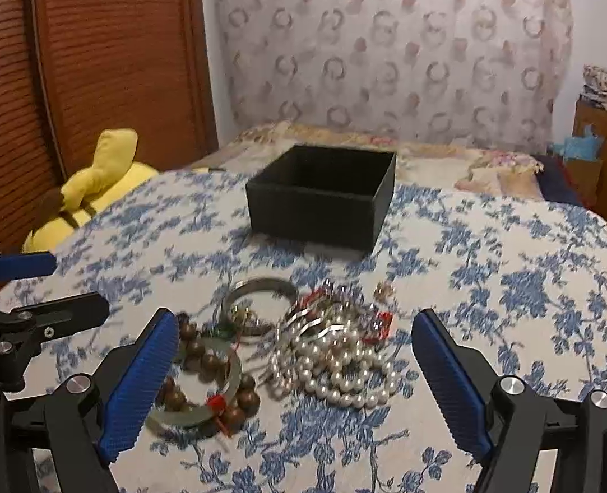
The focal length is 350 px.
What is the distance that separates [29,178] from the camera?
0.70 metres

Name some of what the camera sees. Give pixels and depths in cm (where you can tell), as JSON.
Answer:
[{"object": "pale jade bangle", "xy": [195, 417]}, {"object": "yellow plush toy", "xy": [95, 187], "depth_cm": 64.2}, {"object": "silver bangle", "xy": [257, 300]}, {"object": "brown wooden bead bracelet", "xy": [207, 364]}]

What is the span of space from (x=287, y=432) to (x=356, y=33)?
2.17 metres

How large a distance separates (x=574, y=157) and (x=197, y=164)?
183.5 centimetres

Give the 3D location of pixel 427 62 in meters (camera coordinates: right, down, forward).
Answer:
(0.757, -1.095, 1.774)

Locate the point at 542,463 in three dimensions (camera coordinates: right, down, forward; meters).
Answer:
(0.139, 0.129, 0.135)

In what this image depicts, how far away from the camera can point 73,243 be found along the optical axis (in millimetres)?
366

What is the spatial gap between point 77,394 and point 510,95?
2282 mm

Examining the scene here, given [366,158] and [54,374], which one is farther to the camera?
[366,158]

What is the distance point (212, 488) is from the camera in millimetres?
150

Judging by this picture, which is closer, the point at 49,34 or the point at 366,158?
the point at 366,158

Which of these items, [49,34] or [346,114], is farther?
[346,114]

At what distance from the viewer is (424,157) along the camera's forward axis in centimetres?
129.0

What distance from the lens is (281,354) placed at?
0.23 metres

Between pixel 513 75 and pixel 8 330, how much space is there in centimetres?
229.6

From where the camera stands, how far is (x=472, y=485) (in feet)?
0.45

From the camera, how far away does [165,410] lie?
0.19m

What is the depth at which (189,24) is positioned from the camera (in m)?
1.14
